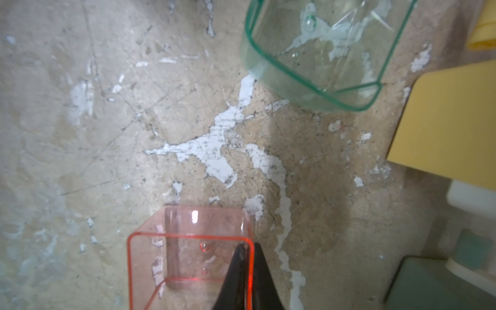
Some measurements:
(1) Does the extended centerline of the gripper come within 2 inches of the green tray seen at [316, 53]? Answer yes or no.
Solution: No
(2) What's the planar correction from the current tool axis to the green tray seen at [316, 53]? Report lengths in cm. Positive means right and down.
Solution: [3.6, -9.1]
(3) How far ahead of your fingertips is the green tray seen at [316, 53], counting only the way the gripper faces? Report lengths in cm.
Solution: 4.1
